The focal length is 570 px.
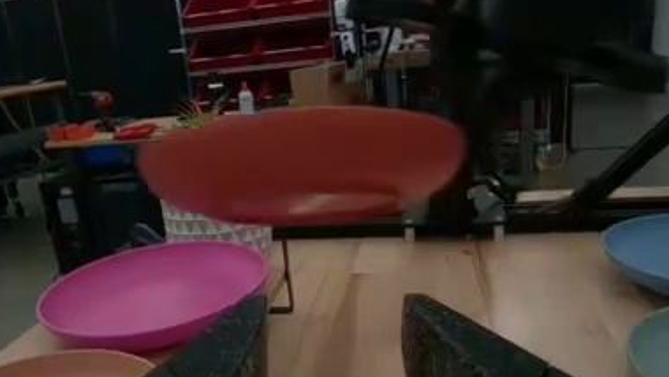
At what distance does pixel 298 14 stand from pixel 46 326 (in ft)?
10.596

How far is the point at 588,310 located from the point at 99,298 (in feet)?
1.499

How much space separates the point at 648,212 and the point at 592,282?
0.209 meters

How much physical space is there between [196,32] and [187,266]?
10.488 ft

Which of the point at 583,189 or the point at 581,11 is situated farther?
the point at 583,189

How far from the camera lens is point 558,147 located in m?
3.679

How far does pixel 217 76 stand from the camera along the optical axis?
11.554ft

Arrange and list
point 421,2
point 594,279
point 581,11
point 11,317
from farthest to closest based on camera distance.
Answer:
point 11,317, point 594,279, point 421,2, point 581,11

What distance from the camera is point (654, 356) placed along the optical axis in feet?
1.425

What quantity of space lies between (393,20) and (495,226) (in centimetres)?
44.0

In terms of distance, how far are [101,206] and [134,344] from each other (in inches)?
109.53

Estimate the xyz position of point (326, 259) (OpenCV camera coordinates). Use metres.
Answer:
(-0.011, 0.088, 0.696)

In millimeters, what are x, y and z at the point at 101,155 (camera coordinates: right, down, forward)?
(-1335, -187, 3181)

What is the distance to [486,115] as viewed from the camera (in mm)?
345

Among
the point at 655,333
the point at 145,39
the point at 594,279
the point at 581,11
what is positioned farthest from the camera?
the point at 145,39

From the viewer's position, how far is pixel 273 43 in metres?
3.566

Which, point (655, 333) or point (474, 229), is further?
point (474, 229)

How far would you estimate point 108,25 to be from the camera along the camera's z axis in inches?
175.89

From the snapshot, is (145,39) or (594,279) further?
(145,39)

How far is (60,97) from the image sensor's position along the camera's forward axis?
4.510 m

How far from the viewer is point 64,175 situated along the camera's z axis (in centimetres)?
321.9

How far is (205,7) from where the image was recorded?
354.5 centimetres

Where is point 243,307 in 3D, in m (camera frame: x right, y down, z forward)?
(-0.016, 0.020, 0.096)
